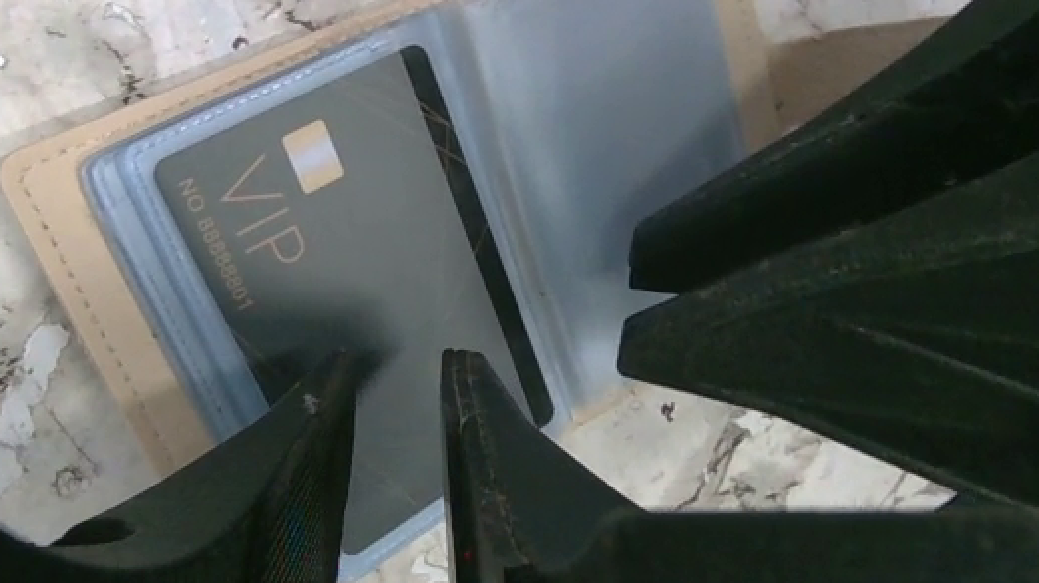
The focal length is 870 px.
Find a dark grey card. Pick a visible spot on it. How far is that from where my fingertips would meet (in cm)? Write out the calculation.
Where the fingertips would meet: at (398, 369), depth ≈ 14.9 cm
Dark grey card: at (323, 199), depth ≈ 15.4 cm
Ahead = object depth - fingertip depth = 15.4 - 14.9 = 0.5 cm
Right of the fingertips ≈ -1.4 cm
Down from the fingertips ≈ -2.9 cm
Total distance = √(ahead² + right² + down²) = √(0.5² + (-1.4)² + (-2.9)²) = 3.3 cm
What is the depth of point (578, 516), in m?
0.078
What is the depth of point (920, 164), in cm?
15.1
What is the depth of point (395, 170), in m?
0.159
